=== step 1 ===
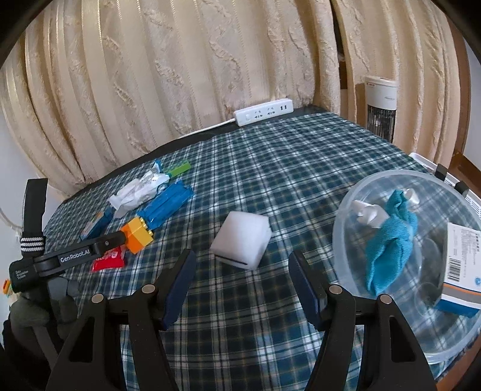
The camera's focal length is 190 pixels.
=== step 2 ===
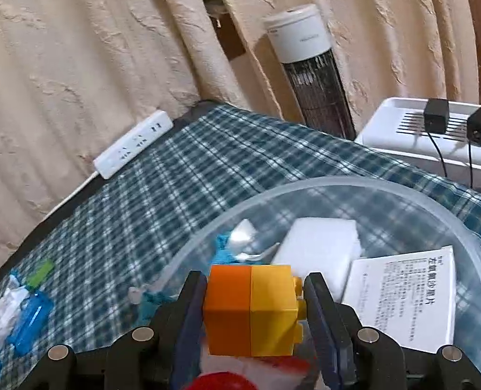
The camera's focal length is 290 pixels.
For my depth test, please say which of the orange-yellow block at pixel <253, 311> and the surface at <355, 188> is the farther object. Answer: The surface at <355, 188>.
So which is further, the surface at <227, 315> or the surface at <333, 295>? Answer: The surface at <333, 295>.
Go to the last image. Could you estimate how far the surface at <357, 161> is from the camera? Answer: About 25.8 cm.
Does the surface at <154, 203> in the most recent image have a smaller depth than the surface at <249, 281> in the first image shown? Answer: No.
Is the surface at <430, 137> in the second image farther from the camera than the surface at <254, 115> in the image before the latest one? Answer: No.
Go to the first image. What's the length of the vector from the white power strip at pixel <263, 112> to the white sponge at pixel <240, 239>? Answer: About 45.1 cm.
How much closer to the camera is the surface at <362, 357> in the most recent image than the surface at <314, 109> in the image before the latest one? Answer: 42.9 cm.
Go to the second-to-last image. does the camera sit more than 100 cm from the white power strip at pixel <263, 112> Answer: No.
